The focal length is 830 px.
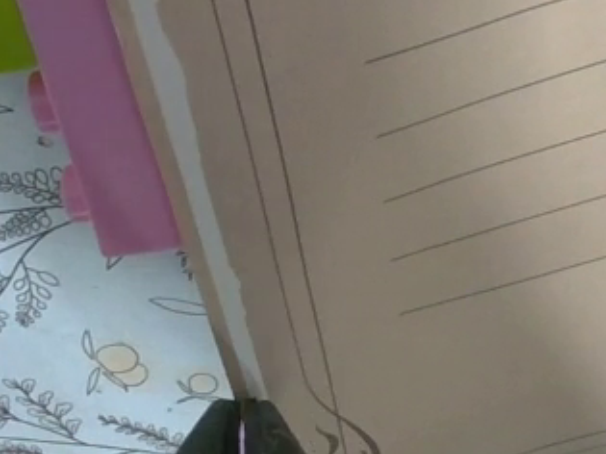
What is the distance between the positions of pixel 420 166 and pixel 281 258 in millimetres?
28

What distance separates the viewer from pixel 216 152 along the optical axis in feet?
0.44

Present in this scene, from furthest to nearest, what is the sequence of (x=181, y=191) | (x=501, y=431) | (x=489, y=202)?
1. (x=501, y=431)
2. (x=489, y=202)
3. (x=181, y=191)

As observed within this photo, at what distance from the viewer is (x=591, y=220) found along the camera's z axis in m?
0.16

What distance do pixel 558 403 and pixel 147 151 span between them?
10.7 centimetres

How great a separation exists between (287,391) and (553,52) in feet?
0.25

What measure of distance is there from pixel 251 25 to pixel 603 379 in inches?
4.14

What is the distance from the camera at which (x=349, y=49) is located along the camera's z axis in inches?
5.21

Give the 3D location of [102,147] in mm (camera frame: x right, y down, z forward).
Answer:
(-28, -11, 118)

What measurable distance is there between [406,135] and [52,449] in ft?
0.39

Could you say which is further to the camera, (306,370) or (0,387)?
(0,387)

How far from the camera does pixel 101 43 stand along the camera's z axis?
110 mm

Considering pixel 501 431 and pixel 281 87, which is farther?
pixel 501 431

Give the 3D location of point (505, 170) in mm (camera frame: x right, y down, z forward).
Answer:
(35, -9, 148)

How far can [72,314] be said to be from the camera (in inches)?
6.92

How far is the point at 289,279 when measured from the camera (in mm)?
149

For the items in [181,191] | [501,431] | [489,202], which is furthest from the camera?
[501,431]

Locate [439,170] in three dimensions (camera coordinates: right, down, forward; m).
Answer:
(0.023, -0.009, 0.146)

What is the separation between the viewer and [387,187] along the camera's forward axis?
0.15 meters

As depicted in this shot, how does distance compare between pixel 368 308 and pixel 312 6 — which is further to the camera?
pixel 368 308

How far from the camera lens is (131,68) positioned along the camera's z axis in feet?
0.37

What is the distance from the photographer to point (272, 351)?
0.15 metres

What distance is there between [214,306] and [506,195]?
0.06m
